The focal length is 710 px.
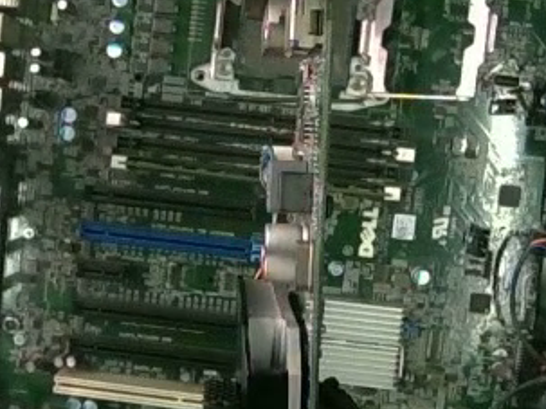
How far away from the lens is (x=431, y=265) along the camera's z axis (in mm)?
379

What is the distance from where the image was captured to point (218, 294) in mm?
380

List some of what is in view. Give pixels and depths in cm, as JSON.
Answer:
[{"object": "motherboard", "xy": [426, 163], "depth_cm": 37.4}]

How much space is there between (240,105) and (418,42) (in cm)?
9.8

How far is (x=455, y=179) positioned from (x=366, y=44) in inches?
3.32

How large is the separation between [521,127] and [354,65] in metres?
0.093

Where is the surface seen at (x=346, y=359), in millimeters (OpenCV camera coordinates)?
(39, 82, 378)

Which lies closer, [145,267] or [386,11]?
[386,11]

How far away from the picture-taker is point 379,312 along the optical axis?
0.376 metres

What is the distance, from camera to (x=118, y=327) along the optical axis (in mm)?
383

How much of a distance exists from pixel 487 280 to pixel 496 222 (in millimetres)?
31

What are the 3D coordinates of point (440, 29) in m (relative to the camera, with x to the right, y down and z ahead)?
(0.087, -0.091, 0.369)

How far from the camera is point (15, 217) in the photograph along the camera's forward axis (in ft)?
1.243

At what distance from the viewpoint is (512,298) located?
14.74 inches

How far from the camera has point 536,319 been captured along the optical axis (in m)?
0.386

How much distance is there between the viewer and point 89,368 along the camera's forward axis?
383 mm

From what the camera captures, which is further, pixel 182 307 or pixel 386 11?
pixel 182 307
